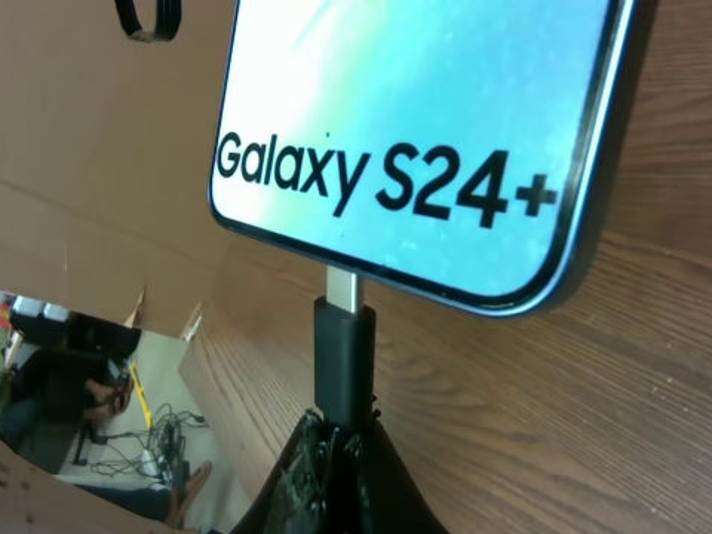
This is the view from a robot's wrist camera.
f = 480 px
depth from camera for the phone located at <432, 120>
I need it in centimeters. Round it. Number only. 6
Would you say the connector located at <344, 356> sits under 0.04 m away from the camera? no
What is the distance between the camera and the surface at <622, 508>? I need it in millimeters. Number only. 308
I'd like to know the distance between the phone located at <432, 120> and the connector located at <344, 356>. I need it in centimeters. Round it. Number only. 4
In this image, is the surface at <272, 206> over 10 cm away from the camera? no
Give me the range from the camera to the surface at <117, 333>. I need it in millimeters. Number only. 3358
